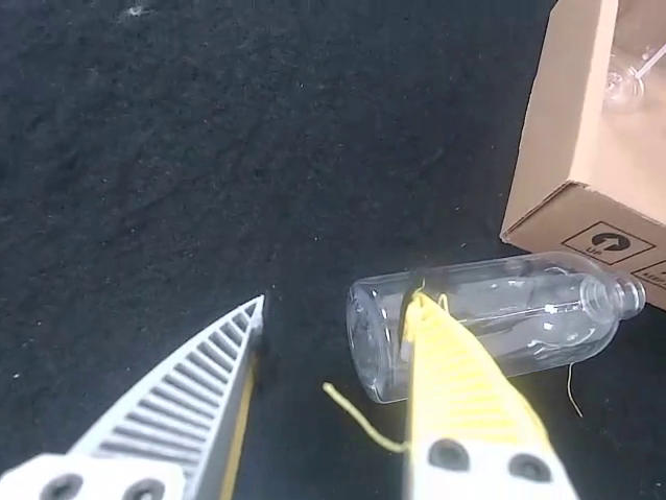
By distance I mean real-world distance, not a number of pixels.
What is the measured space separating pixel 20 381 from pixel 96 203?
7.2 cm

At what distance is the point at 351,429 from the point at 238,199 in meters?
0.104

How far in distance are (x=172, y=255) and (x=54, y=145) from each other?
0.070 metres

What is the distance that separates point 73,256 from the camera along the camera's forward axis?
0.181 m

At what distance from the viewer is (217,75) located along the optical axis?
0.746 feet

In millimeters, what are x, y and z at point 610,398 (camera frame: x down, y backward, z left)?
(60, -195, -112)

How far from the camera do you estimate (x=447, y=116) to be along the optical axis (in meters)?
0.243

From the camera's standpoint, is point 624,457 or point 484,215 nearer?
point 624,457

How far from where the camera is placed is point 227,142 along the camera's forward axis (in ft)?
0.702

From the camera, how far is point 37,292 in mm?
174

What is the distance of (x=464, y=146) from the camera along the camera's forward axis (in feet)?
0.776

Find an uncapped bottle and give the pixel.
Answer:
[490,313]

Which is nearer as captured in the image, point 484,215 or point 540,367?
point 540,367

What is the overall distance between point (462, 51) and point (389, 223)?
0.389 ft

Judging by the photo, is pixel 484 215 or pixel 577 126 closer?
pixel 577 126

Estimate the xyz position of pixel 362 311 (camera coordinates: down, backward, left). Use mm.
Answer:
(21, -160, -10)

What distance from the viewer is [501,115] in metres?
0.249

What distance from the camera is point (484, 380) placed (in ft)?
0.328
